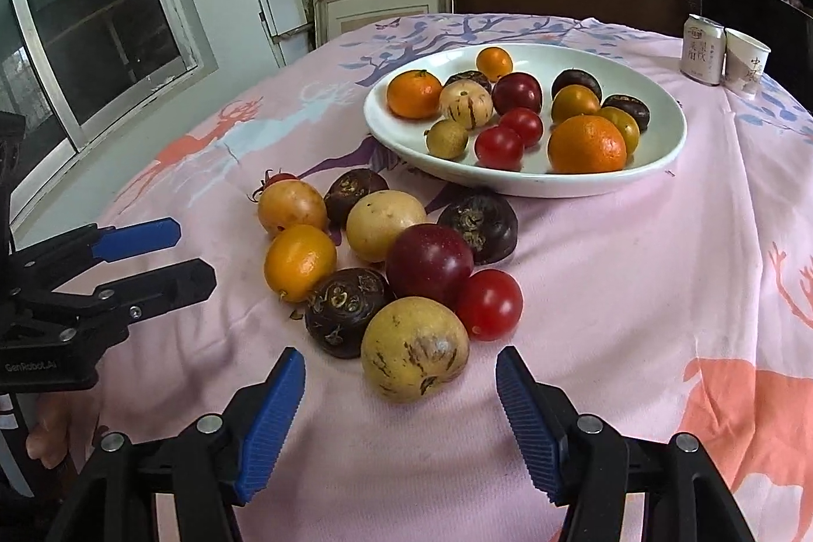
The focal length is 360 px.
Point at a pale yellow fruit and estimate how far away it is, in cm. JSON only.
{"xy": [414, 348], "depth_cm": 12.0}
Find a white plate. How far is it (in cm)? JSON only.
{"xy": [522, 184], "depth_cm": 17.7}
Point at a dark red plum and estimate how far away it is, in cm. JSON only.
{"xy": [429, 263], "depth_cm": 14.8}
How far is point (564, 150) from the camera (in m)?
0.176
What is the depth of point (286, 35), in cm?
129.6
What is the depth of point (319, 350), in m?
0.164
